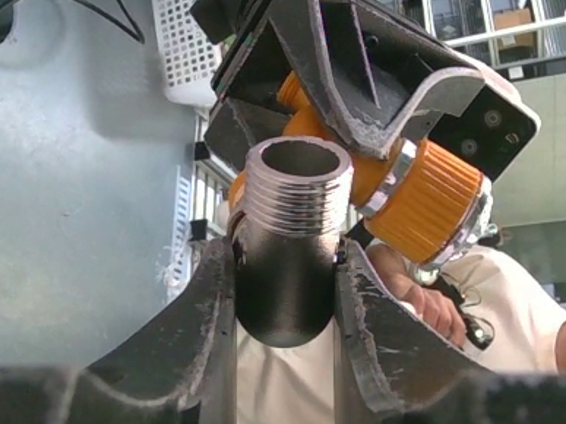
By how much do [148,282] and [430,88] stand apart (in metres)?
0.587

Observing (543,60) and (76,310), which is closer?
(76,310)

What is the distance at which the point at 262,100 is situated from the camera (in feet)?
0.824

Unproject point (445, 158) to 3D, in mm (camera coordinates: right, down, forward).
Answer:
(54, -18, 207)

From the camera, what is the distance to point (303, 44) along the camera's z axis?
0.207 metres

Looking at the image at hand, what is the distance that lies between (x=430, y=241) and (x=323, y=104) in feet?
0.191

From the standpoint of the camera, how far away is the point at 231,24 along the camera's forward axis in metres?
0.317

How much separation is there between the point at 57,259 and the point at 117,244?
3.93 inches

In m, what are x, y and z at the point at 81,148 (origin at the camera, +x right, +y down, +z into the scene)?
(-0.216, -0.069, 0.675)

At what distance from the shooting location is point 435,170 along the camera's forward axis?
20.4 cm

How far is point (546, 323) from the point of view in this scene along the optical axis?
98.0 cm

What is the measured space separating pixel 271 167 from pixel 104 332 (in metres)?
0.594

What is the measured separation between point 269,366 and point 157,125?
0.458 m

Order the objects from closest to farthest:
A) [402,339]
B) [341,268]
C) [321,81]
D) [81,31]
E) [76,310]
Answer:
[402,339]
[341,268]
[321,81]
[76,310]
[81,31]

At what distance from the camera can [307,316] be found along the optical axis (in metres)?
0.127

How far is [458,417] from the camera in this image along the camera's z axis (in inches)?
1.71

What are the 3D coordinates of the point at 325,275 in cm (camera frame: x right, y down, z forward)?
(0.8, 1.2, 12.3)

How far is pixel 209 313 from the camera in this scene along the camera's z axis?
0.323ft

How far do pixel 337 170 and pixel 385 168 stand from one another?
87 mm

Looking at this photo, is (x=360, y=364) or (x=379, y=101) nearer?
(x=360, y=364)

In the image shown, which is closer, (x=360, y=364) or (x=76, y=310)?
(x=360, y=364)

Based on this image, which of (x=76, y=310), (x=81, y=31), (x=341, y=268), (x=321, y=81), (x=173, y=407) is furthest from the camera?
(x=81, y=31)

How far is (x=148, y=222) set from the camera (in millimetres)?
779
